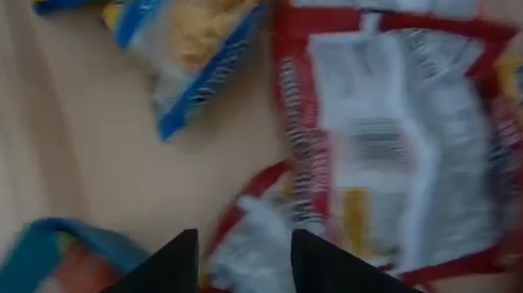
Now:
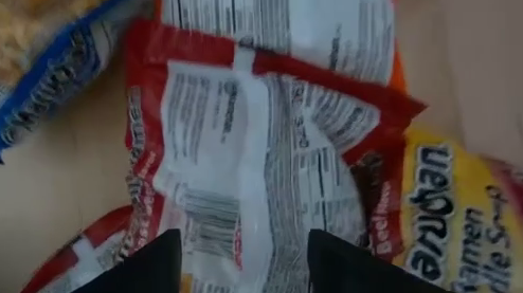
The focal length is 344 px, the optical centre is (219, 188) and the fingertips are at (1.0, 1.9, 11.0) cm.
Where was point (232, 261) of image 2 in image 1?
[401, 166]
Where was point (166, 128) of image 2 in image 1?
[321, 82]
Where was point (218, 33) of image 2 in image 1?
[344, 6]
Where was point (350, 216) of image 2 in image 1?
[481, 119]
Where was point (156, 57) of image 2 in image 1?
[298, 34]
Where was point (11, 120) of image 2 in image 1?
[193, 98]
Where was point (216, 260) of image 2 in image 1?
[387, 167]
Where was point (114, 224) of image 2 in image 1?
[269, 179]
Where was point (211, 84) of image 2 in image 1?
[344, 46]
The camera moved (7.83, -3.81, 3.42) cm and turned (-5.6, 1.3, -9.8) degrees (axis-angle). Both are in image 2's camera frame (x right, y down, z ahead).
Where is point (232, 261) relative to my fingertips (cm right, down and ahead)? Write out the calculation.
Same point in image 1: (401, 166)
Lens distortion: small
With the camera's turn undone = (401, 166) rotated by (5.6, -1.3, 9.8) degrees = (396, 163)
Shift in x = 396 − 232 = 164 px
Pixels from centre = 396 − 219 = 177 px
Depth = (focal length × move right − pixels from centre × move ahead) ÷ shift = (344 × 7.83 − 177 × 3.42) ÷ 164 = (2693.52 − 605.34) ÷ 164 = 2088.18 ÷ 164 = 12.7 cm
Right of the camera = (x − centre x) × depth ÷ focal length = (232 − 219) × 12.7 ÷ 344 = 0.5 cm
Down from the camera = (y − centre y) × depth ÷ focal length = (261 − 188) × 12.7 ÷ 344 = 2.7 cm
Offset = (right, down, depth) − fingertips = (0.5, 2.7, 12.7) − (1.0, 1.9, 11.0) = (-0.5, 0.8, 1.7) cm
Between the fingers? maybe
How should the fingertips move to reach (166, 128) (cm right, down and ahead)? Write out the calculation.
Same point in image 1: (321, 82)
Lens distortion: small
With the camera's turn undone = (321, 82) rotated by (5.6, -1.3, 9.8) degrees = (336, 64)
Shift in x = 336 − 166 = 170 px
Pixels from centre = 336 − 219 = 117 px
Depth = (focal length × move right − pixels from centre × move ahead) ÷ shift = (344 × 7.83 − 117 × 3.42) ÷ 170 = (2693.52 − 400.14) ÷ 170 = 2293.38 ÷ 170 = 13.5 cm
Right of the camera = (x − centre x) × depth ÷ focal length = (166 − 219) × 13.5 ÷ 344 = -2.1 cm
Down from the camera = (y − centre y) × depth ÷ focal length = (128 − 188) × 13.5 ÷ 344 = -2.4 cm
Offset = (right, down, depth) − fingertips = (-2.1, -2.4, 13.5) − (1.0, 1.9, 11.0) = (-3.1, -4.3, 2.5) cm
Between the fingers? no
